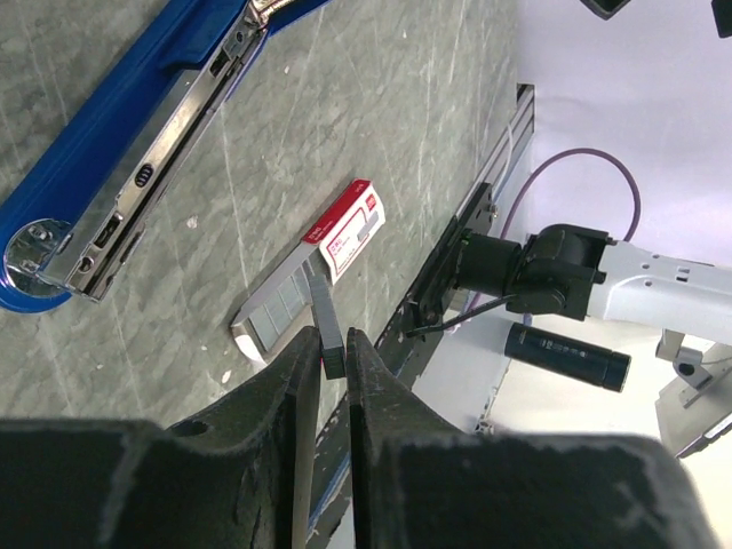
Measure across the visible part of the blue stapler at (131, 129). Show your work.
True span ≈ 3.8 cm
Endpoints: (91, 97), (176, 165)
Span in pixels = √((176 - 91)² + (165 - 97)²) = 109 px
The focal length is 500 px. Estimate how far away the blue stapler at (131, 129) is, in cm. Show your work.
Depth = focal length × true span / span in pixels = 500 × 3.8 / 109 = 17.4 cm
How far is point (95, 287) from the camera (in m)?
0.167
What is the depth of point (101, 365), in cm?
21.1
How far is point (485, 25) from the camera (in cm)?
47.9
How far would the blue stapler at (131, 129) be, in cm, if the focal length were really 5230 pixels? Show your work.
Depth = focal length × true span / span in pixels = 5230 × 3.8 / 109 = 182.3 cm
